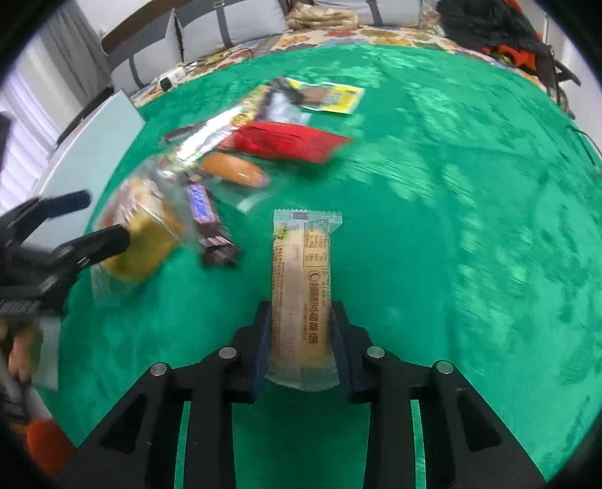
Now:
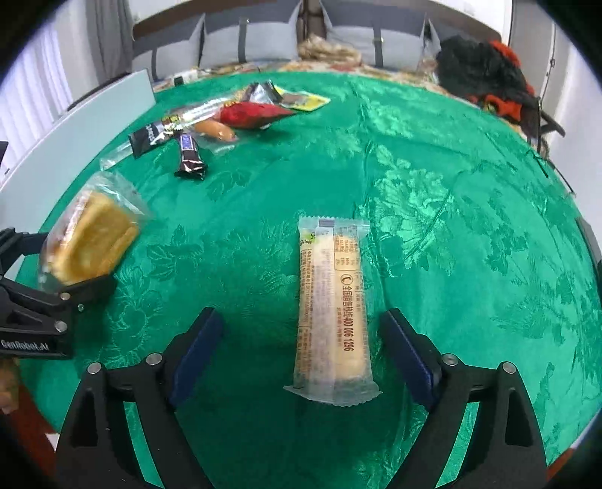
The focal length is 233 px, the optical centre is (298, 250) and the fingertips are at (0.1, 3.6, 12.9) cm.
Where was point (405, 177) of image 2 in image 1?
[488, 218]
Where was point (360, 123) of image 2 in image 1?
[415, 127]
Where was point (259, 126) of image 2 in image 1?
[297, 160]
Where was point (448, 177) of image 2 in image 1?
[525, 204]
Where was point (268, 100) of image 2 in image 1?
[294, 110]
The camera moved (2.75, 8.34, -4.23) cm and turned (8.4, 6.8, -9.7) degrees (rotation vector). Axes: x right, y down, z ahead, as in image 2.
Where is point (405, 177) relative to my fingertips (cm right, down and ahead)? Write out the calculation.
Same point in image 1: (488, 218)
Lens distortion: too large to triangulate
Estimated depth ≈ 18.2 cm
Right of the camera ≈ 9.4 cm
Down from the camera ≈ -6.4 cm
From the fingertips = (right, down, depth) - fingertips = (9.4, -6.4, 18.2) - (0.1, 3.6, 12.9) = (9.3, -10.0, 5.3) cm
Between the fingers? no
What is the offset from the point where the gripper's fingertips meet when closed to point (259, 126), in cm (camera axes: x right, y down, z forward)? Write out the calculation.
Same point in image 1: (297, 160)
Lens distortion: too large to triangulate
Estimated depth ≈ 21.6 cm
Right of the camera ≈ -4.0 cm
Down from the camera ≈ -12.9 cm
From the fingertips = (right, down, depth) - fingertips = (-4.0, -12.9, 21.6) - (0.1, 3.6, 12.9) = (-4.1, -16.5, 8.7) cm
Between the fingers? no
